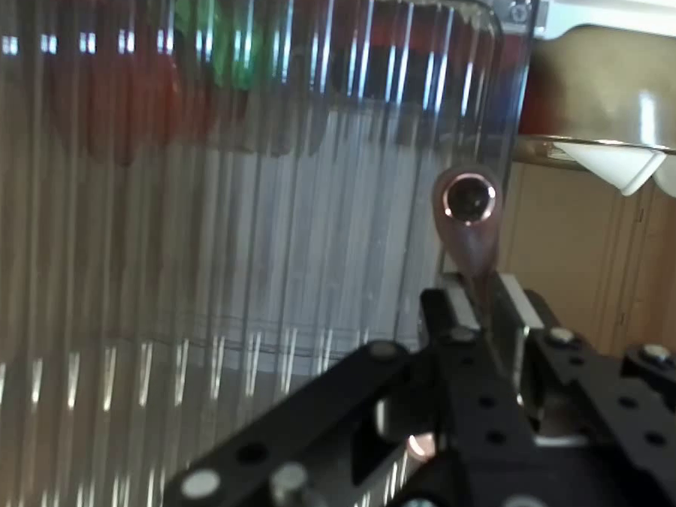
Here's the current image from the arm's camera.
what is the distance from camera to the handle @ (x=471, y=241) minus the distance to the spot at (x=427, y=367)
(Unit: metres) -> approximately 0.040 meters
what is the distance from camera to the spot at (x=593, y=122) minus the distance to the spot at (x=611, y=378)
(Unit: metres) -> approximately 0.178 meters
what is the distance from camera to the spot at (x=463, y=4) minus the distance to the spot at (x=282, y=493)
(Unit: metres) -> approximately 0.077 meters
